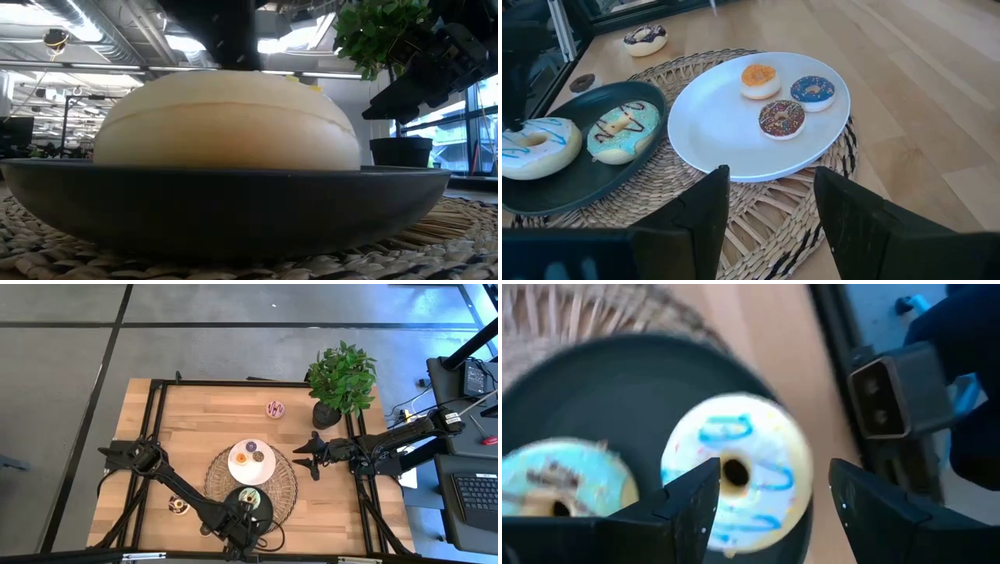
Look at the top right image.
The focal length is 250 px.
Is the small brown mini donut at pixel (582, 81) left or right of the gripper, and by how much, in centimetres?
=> Left: 28.6 centimetres.
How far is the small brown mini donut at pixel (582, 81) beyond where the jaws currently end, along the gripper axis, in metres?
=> Around 0.317 metres.
